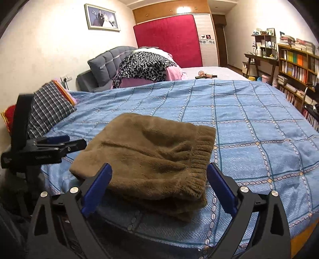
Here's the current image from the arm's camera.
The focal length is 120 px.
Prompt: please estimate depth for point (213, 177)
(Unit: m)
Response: approx. 0.097 m

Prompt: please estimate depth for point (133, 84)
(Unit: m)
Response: approx. 1.155 m

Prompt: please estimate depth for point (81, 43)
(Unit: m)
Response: approx. 1.133 m

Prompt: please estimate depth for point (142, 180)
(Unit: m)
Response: approx. 0.156 m

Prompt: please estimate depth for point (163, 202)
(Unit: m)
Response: approx. 0.150 m

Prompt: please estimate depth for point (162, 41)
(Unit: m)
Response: approx. 2.762 m

